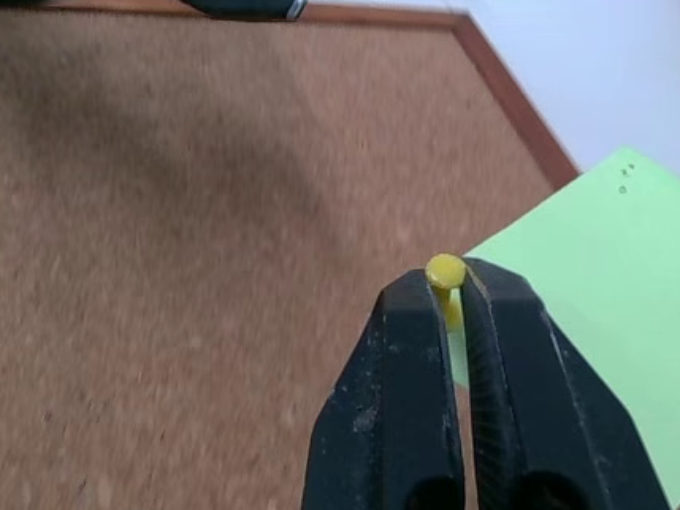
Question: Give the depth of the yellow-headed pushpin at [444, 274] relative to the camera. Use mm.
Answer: Somewhere near 100 mm.

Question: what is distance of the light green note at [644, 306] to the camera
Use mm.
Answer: I'd estimate 116 mm.

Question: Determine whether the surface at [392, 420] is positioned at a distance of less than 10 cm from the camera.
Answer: Yep.

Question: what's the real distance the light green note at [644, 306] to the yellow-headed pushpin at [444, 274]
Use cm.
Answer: Roughly 4.5 cm.

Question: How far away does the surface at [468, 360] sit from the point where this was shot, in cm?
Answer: About 8.7 cm from the camera.

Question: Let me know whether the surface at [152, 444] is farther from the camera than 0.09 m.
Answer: Yep.

